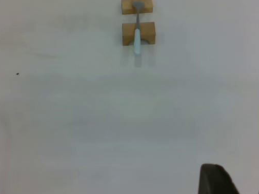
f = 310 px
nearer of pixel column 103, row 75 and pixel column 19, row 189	pixel column 19, row 189
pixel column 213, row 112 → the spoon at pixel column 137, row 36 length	18.5 cm
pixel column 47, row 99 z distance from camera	53.0 cm
